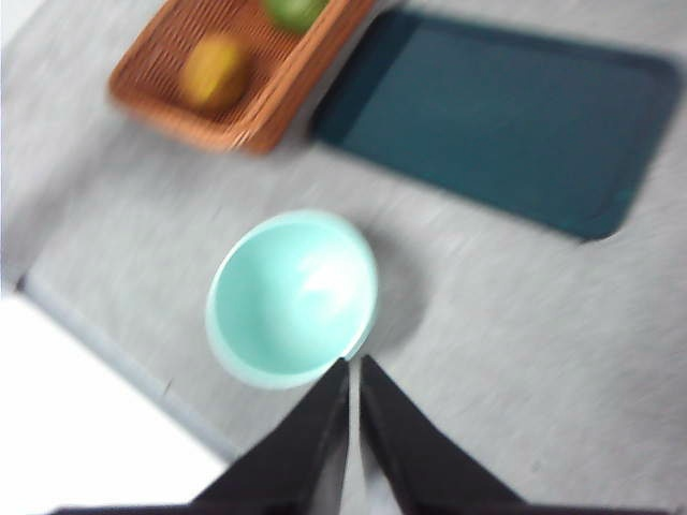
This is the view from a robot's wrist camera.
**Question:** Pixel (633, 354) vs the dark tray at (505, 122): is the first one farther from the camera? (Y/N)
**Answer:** N

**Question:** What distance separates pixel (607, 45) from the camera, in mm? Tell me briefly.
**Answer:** From where the picture was taken, pixel (607, 45) is about 381 mm away.

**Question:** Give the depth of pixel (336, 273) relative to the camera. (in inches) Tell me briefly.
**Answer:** Pixel (336, 273) is at a depth of 15.0 in.

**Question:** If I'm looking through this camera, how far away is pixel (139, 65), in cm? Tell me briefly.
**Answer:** The distance from the camera to pixel (139, 65) is 48.2 cm.

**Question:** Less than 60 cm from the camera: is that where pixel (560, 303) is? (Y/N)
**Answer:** Y

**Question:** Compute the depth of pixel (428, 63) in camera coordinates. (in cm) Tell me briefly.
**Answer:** Relative to the camera, pixel (428, 63) sits at a depth of 43.1 cm.

